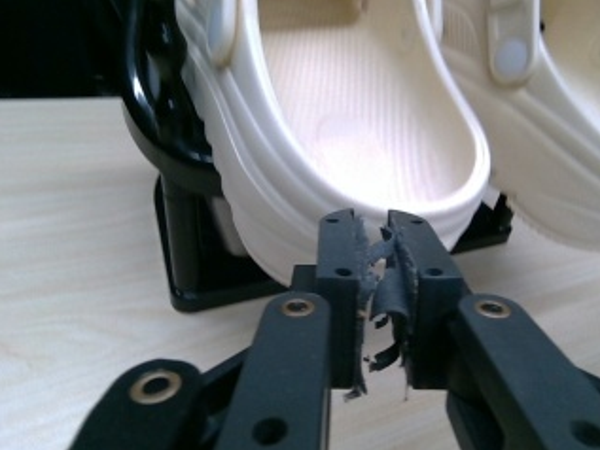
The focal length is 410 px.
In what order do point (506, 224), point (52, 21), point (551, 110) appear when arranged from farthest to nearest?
1. point (52, 21)
2. point (506, 224)
3. point (551, 110)

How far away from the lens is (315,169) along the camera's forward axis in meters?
0.124

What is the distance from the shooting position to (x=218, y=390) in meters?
0.067

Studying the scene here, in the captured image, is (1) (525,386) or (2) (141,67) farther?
(2) (141,67)

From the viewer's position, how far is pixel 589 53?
8.24 inches

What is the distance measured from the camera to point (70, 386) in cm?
21.0

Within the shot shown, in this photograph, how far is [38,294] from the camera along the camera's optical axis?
0.256 meters

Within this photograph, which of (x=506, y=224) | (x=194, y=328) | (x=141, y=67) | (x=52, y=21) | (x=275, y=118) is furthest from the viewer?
(x=52, y=21)

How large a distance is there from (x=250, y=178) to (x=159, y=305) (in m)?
0.141

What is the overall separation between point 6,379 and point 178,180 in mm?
130

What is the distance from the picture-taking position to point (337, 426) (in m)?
0.200

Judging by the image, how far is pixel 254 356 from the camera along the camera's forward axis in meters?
0.063

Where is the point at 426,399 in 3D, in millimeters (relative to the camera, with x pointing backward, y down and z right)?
(-214, 94, 68)

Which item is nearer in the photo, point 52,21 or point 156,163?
point 156,163

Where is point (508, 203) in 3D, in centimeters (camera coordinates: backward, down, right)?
(-20.9, -1.2, 11.1)

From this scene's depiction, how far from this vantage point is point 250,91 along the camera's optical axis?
14.3cm

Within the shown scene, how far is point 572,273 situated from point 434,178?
0.724 feet

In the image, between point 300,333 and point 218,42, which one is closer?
point 300,333

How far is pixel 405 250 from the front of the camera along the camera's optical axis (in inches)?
3.49

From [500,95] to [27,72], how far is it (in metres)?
1.933

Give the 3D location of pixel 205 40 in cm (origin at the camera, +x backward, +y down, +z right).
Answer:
(-15.5, -6.8, -3.4)

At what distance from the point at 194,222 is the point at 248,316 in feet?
0.229

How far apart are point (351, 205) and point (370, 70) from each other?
119 mm
